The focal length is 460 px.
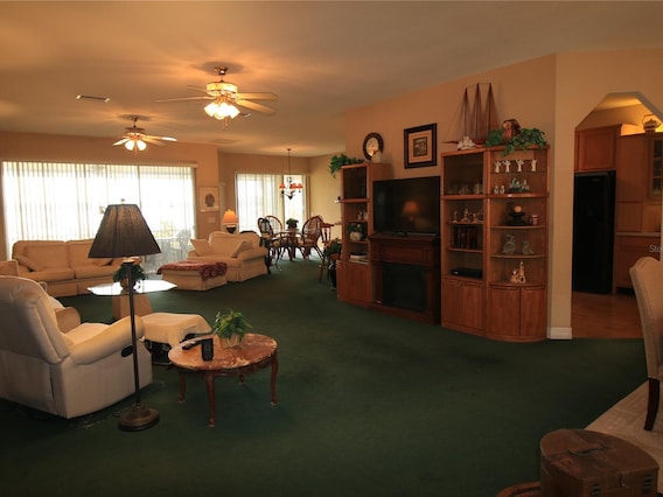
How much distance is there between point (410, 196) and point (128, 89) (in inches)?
137

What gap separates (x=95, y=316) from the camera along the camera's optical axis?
586 cm

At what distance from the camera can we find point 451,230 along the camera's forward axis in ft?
16.9

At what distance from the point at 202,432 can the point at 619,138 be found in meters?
6.49

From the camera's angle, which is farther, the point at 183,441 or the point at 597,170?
the point at 597,170

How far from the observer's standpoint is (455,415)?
3107 millimetres

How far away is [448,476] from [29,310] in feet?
8.37

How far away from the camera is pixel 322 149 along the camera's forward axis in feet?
37.6

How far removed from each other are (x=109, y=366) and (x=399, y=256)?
350cm

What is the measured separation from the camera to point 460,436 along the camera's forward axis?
2831mm

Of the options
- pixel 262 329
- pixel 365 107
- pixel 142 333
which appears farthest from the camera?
pixel 365 107

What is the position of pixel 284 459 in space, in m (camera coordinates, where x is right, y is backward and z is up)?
(-0.27, -2.60, -1.19)

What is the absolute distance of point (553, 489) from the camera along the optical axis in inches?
63.1

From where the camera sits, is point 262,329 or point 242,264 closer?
point 262,329

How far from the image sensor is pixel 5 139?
7.58 metres

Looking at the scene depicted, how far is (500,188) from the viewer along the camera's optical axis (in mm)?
4723

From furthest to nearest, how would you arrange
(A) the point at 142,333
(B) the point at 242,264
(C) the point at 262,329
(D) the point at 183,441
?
(B) the point at 242,264, (C) the point at 262,329, (A) the point at 142,333, (D) the point at 183,441

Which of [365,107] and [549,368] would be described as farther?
[365,107]

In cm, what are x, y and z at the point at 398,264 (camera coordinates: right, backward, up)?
(82, -567, -19)

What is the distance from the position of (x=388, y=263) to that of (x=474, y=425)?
2993mm

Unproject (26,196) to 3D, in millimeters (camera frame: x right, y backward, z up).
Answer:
(-5362, -7908, 913)

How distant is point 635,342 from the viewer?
4551 mm

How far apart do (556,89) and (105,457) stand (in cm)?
477
